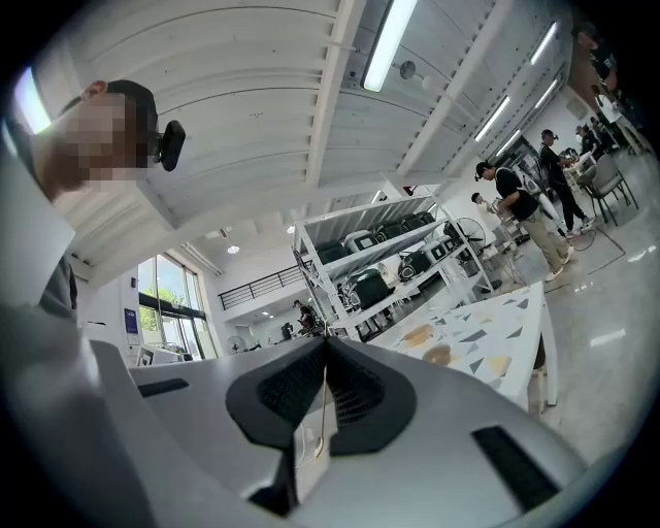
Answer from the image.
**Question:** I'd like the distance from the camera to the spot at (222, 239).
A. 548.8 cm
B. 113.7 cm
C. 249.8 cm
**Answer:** A. 548.8 cm

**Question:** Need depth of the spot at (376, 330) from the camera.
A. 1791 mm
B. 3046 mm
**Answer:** B. 3046 mm

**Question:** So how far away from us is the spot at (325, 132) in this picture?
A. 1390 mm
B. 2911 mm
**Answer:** A. 1390 mm

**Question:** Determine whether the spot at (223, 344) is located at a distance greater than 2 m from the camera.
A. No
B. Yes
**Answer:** B. Yes

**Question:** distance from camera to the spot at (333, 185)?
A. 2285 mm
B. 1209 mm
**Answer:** A. 2285 mm

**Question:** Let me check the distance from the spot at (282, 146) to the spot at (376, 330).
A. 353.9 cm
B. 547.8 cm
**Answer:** A. 353.9 cm

